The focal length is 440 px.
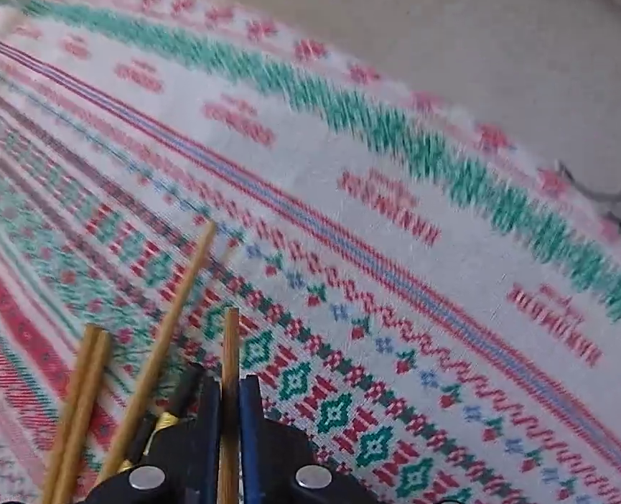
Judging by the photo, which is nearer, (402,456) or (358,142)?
(402,456)

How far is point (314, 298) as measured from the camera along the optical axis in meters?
0.154

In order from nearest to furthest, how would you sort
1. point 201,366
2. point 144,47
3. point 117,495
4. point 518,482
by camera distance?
point 117,495, point 518,482, point 201,366, point 144,47

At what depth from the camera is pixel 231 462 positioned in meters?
0.104

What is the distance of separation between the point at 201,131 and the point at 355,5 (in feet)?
1.409

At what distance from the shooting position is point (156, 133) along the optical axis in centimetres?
19.0

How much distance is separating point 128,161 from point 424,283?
139 mm

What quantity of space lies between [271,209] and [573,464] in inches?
5.70

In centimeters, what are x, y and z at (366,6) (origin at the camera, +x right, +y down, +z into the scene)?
(8.3, -30.9, 49.9)

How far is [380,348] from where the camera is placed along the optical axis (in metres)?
0.145

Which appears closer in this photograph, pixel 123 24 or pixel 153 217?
pixel 153 217

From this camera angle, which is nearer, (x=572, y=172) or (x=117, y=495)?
(x=117, y=495)

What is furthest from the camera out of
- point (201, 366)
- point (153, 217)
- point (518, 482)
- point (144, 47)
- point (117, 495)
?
point (144, 47)

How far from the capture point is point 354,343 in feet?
0.486

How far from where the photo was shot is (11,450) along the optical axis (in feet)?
0.550

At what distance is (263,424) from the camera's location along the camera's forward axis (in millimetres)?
91

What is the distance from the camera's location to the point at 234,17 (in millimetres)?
198

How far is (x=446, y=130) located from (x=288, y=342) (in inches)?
3.82

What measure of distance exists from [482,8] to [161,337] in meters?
0.532

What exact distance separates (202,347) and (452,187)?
10.9 cm

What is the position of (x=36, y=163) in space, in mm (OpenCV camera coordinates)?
(-149, -52, 207)

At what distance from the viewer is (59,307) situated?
18.0 cm

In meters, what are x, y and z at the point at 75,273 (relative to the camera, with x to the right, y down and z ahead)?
(-0.107, 0.009, 0.182)
